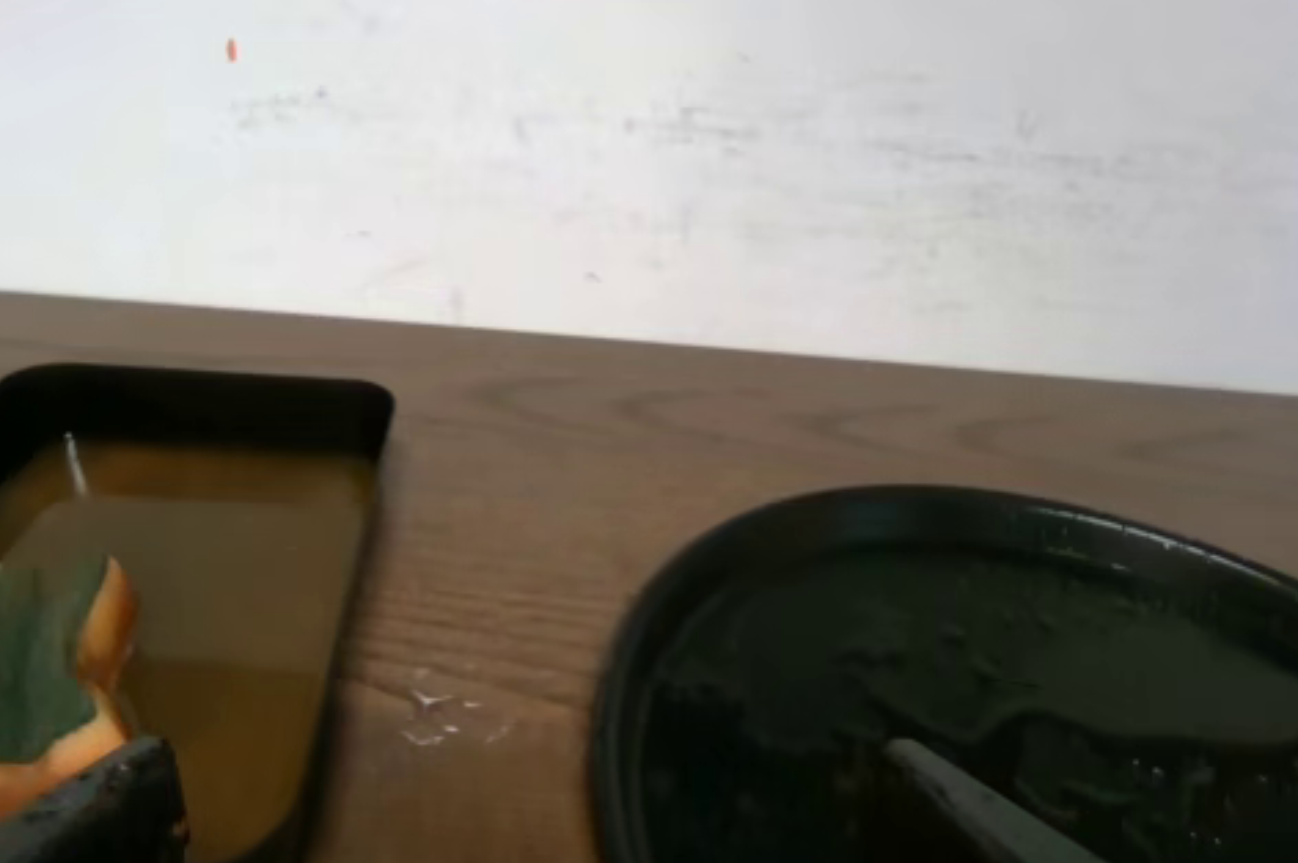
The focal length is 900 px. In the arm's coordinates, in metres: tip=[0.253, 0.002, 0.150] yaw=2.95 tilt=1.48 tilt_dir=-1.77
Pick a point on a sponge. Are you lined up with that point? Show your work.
Sponge: at (31, 726)
Spot straight below the gripper: below the picture
Offset right in the picture ~ -0.135 m
Offset up in the picture ~ 0.124 m
Picture right, in the arm's axes = (cos(yaw), sin(yaw)) = (cos(2.95), sin(2.95)) = (-0.982, 0.190)
Picture up, in the arm's axes = (-sin(yaw), cos(yaw)) = (-0.190, -0.982)
Move = offset right * picture right + offset up * picture up = -0.135 * (-0.982, 0.190) + 0.124 * (-0.190, -0.982) = (0.109, -0.147) m
Target = tip + move = (0.253, 0.002) + (0.109, -0.147) = (0.362, -0.145) m
Length of the move = sqrt(0.109**2 + (-0.147)**2) = 0.183 m
Lined up (within 0.02 m)? 0.183 >= 0.02, so no
